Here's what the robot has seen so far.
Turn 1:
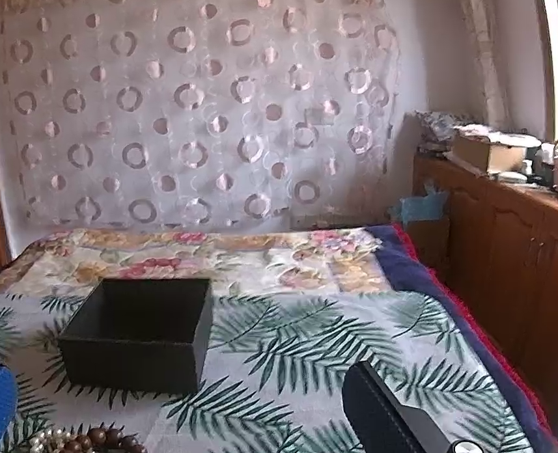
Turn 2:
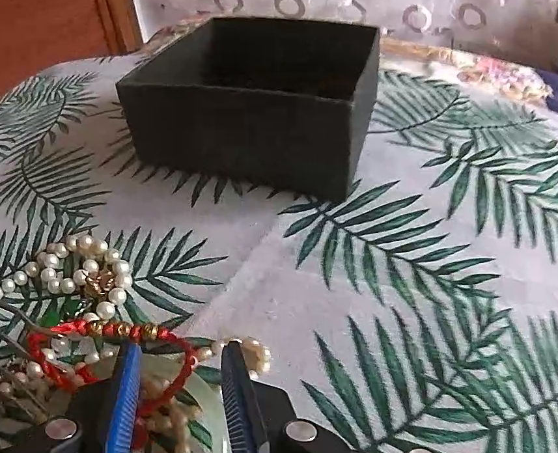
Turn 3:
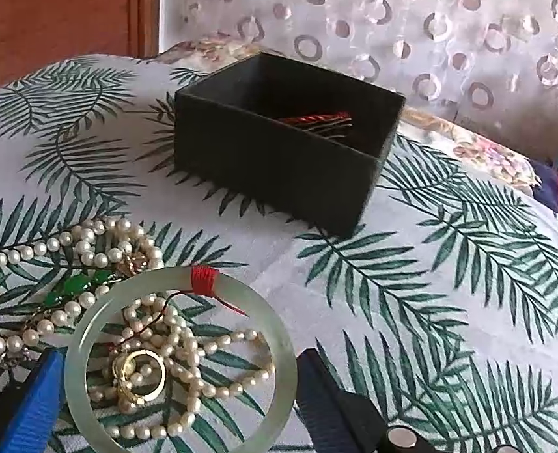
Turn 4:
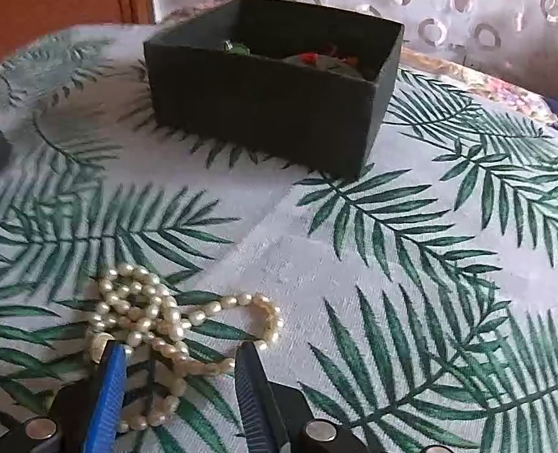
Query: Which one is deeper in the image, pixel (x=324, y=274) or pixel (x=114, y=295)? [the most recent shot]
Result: The farther one is pixel (x=324, y=274).
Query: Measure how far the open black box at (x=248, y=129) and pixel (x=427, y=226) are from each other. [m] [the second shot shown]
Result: I'd say 0.10 meters.
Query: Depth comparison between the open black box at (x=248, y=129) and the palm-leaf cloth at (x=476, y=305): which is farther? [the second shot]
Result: I think the open black box.
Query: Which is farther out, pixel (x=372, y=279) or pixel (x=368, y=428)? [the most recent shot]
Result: Pixel (x=372, y=279) is further away.
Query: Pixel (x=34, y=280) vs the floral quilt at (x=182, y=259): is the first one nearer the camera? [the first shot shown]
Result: Yes
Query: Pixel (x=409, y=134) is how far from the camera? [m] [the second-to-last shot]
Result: Depth: 1.17 meters.
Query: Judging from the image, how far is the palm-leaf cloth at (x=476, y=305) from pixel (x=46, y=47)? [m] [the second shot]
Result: Looks like 1.23 meters.
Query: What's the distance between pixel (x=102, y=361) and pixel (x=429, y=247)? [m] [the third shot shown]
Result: Looks like 0.21 meters.
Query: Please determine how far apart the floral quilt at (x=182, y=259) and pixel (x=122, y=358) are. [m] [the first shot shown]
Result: My estimate is 1.09 meters.
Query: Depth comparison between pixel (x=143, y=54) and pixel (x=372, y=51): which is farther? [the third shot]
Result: It's pixel (x=372, y=51).
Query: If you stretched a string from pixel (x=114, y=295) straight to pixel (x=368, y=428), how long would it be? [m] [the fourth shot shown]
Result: Somewhere around 0.11 meters.
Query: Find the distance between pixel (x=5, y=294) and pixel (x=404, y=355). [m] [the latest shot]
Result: My estimate is 0.17 meters.
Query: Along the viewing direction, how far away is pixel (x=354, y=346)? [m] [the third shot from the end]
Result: That's 0.15 meters.
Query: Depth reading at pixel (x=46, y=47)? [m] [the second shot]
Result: Around 0.95 meters.
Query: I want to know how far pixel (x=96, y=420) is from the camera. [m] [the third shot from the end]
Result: 0.07 meters.
